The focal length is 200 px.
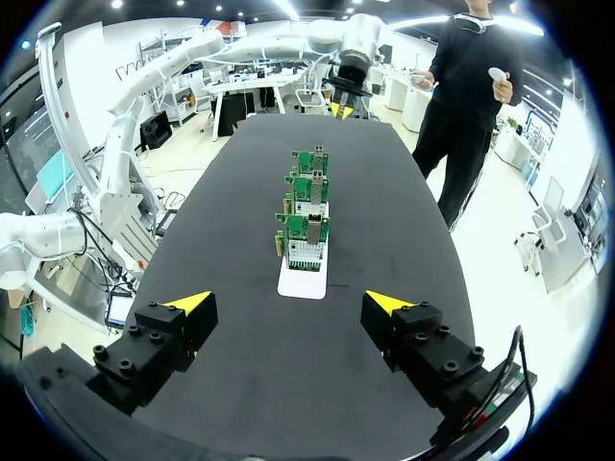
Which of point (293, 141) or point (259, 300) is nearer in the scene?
point (259, 300)

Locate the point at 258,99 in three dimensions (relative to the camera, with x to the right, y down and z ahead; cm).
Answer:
(-62.2, -204.8, 285.1)

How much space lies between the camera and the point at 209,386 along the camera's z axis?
0.215 meters

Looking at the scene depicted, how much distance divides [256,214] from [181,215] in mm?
200

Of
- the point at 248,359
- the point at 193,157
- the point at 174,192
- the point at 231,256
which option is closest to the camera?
the point at 248,359

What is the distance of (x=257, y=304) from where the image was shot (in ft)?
1.024

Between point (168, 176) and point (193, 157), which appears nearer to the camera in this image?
point (168, 176)

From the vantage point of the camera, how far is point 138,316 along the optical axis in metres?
0.060

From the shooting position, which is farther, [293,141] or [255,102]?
[255,102]

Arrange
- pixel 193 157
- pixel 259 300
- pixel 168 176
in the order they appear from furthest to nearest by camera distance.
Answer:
pixel 193 157
pixel 168 176
pixel 259 300

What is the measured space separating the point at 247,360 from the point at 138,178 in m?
1.576

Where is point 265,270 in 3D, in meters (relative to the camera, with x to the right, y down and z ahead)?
(-0.054, 0.083, 0.355)

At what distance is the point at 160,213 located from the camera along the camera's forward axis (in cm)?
148.3

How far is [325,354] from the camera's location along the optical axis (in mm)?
255

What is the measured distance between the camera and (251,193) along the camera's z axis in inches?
19.36

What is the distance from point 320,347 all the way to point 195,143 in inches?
114.73

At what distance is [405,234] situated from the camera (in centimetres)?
39.0

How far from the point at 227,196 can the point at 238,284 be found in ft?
0.805

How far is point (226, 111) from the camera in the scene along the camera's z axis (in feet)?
7.403

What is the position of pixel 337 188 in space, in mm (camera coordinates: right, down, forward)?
(103, -87, 492)

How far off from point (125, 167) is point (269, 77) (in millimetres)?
2132

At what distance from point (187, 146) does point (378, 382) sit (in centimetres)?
302.7

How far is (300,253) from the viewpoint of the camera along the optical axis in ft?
0.949
